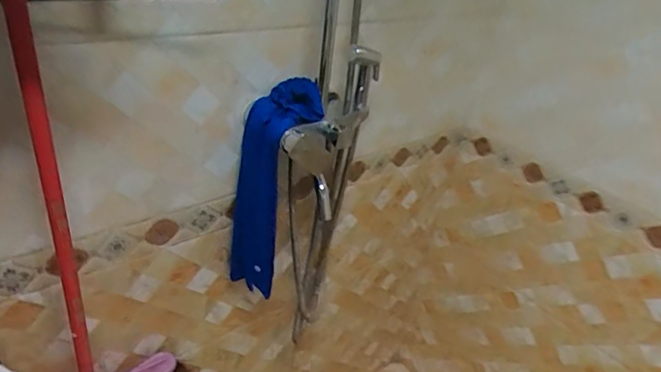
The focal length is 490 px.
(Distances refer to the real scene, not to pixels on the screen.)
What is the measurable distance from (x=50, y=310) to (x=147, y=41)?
1.468ft

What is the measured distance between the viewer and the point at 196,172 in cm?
81.5

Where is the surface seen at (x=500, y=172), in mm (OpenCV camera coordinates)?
(438, -35, 1252)

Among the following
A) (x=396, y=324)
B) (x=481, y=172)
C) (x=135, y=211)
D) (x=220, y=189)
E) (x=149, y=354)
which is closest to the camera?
(x=135, y=211)

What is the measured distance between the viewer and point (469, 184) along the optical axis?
1352 mm

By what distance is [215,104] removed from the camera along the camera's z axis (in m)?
0.786

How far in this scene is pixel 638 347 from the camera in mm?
1106

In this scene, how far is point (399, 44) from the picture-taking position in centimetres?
99.5

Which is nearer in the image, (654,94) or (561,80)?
(654,94)

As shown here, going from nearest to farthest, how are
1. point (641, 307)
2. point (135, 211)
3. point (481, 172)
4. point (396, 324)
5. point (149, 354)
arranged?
1. point (135, 211)
2. point (149, 354)
3. point (641, 307)
4. point (481, 172)
5. point (396, 324)

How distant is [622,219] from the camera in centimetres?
106.0

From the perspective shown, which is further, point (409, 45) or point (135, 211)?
point (409, 45)

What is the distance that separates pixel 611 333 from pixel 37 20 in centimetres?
127.4

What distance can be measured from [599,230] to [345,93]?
67.7 centimetres

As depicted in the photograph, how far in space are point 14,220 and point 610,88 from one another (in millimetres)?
1095

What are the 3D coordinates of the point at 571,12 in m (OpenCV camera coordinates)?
(0.499, -0.361, 1.010)

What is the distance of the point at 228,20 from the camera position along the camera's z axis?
0.700 m

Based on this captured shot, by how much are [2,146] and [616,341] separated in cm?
127.3

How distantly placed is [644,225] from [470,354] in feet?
2.328

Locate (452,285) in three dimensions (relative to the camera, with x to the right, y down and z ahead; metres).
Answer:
(0.386, 0.314, 1.541)

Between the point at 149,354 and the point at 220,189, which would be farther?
the point at 149,354

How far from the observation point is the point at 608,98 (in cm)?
101.6

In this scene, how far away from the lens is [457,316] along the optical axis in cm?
151.3
